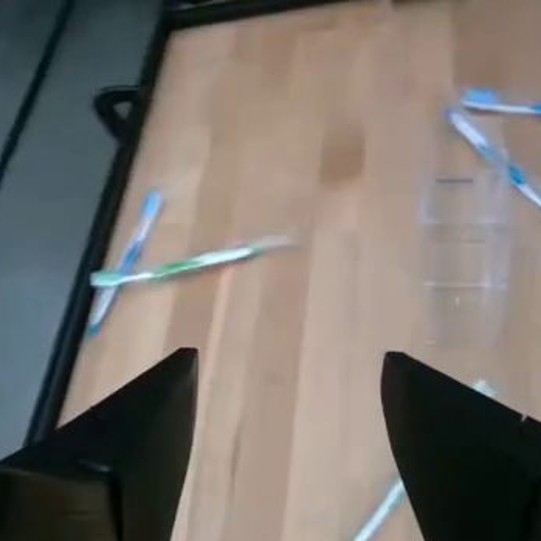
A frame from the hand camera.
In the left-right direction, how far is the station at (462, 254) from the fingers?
I'd say 0.192 metres to the right.

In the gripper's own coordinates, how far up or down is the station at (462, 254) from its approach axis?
It's 0.077 metres down.

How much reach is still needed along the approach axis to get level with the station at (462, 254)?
Roughly 0.347 metres.

